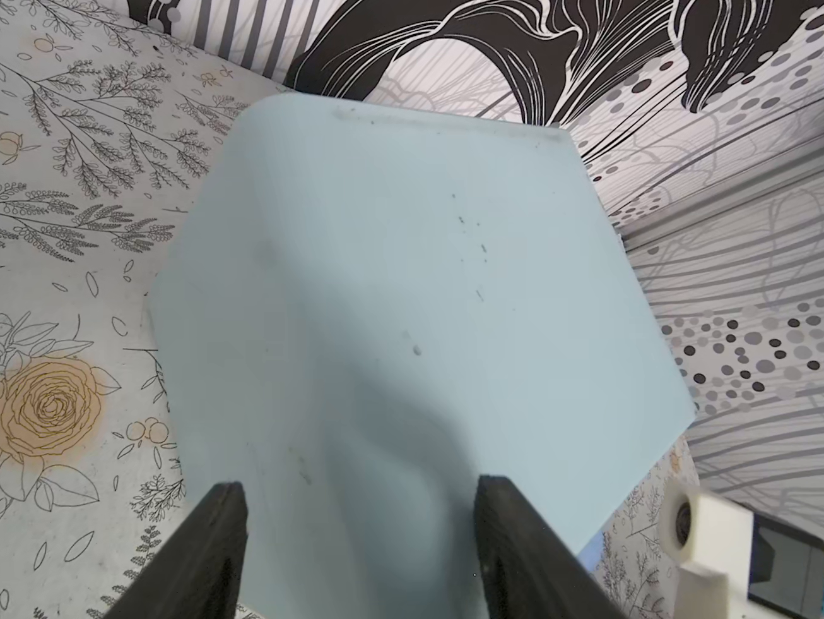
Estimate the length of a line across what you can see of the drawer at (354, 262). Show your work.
True size ≈ 10.6 cm
Endpoints: (278, 95), (471, 519)
Size in the image = √((471 - 278)² + (519 - 95)²) = 466 px
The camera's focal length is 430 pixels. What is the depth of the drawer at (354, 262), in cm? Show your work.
Depth = focal length · true size / size in the image = 430 · 10.6 / 466 = 9.8 cm
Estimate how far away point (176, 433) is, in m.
0.204
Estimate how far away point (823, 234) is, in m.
0.480
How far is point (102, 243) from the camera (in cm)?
22.9
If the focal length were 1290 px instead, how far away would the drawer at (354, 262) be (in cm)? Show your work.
Depth = focal length · true size / size in the image = 1290 · 10.6 / 466 = 29.3 cm
